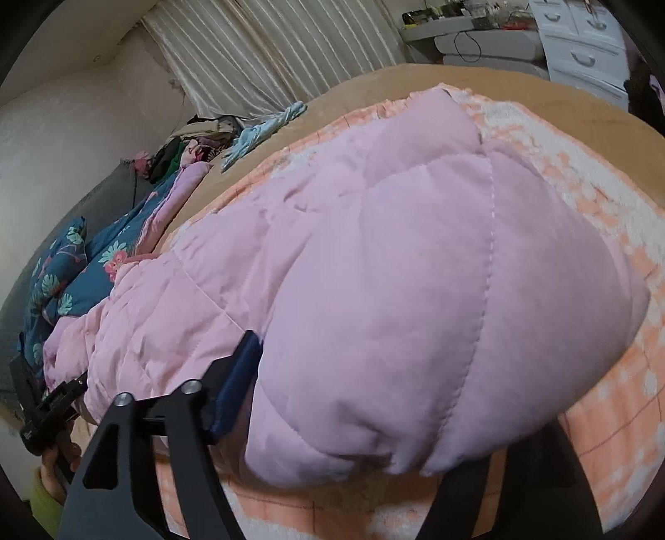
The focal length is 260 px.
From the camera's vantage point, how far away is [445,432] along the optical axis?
4.8 cm

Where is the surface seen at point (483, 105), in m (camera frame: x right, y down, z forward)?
(0.271, -0.295, 0.316)

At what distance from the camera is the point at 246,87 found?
2.01 meters

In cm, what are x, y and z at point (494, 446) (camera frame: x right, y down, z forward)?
(3.9, 4.2, 4.1)

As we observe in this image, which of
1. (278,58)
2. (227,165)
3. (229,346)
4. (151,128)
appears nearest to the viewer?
(229,346)

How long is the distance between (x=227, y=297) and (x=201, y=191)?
1.10 m

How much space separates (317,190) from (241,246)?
0.06 metres

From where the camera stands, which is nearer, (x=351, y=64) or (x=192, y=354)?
(x=192, y=354)

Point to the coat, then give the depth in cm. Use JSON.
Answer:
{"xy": [415, 290], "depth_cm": 5.4}

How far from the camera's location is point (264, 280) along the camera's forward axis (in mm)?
128

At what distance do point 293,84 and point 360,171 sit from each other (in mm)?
2716

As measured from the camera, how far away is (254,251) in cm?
14.7

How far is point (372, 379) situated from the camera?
2.13 inches

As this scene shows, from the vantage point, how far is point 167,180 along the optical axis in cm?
122.2

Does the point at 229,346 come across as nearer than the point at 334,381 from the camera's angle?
No

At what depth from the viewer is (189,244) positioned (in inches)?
7.74

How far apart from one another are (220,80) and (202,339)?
289.8 cm

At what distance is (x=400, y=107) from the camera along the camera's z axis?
1.527ft
